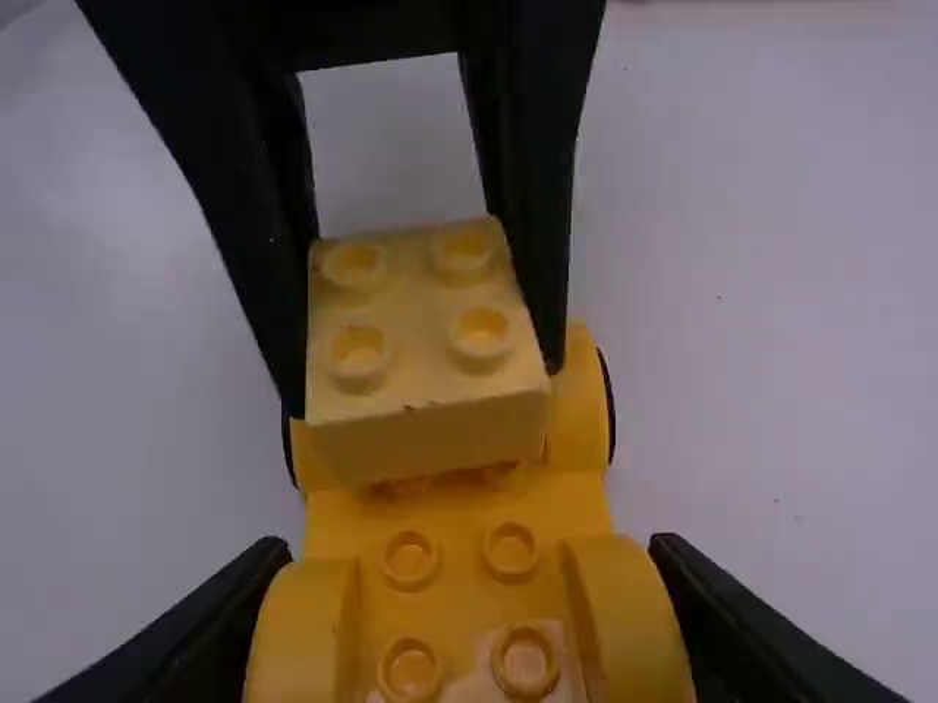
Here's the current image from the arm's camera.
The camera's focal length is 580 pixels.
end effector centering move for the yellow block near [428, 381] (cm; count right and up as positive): (-1, +4)
